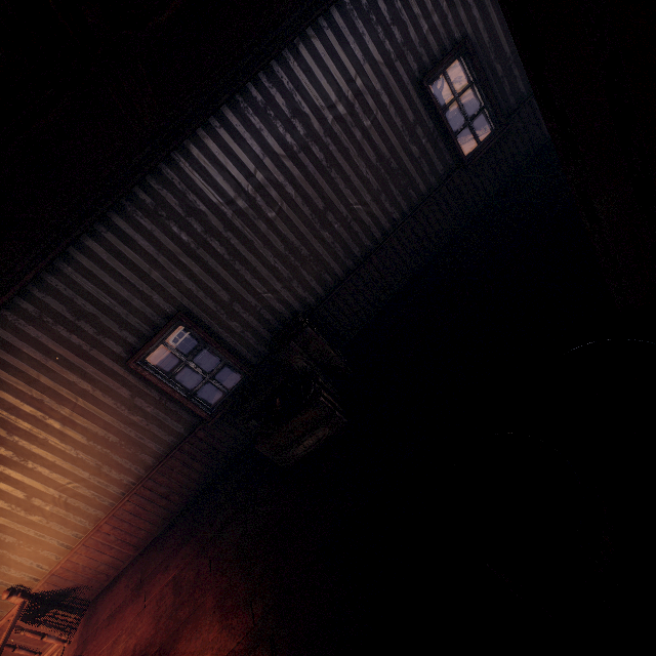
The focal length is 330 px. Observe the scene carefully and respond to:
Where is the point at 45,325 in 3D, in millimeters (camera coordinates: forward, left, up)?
(4234, 3646, 33)

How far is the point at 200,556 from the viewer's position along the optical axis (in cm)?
436

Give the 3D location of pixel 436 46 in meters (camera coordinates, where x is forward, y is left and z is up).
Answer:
(4.98, -1.64, 4.27)

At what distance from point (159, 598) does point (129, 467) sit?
179cm

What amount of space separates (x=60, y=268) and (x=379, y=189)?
4.58 meters

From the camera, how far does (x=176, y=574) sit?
4422 mm

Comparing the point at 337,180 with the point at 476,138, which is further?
the point at 476,138

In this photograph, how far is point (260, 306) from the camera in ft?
16.7

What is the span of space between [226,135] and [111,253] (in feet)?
7.11

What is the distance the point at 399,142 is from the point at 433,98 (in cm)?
82

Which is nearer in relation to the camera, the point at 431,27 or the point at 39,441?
the point at 39,441

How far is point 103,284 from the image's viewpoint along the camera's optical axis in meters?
4.33

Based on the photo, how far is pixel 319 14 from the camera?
4.30 meters

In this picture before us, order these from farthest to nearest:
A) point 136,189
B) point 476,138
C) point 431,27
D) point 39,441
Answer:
point 476,138 > point 431,27 > point 39,441 > point 136,189

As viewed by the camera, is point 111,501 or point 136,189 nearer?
point 136,189

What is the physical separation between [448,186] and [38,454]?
7.48 m

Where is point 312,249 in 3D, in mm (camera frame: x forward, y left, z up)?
(5137, 249, 1228)

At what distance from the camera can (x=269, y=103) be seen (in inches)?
175

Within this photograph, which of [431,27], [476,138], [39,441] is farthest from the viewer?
[476,138]

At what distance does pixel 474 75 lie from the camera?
5285mm

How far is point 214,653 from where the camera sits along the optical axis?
322 cm

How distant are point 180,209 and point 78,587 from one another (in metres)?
6.13

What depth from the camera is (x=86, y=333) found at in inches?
174
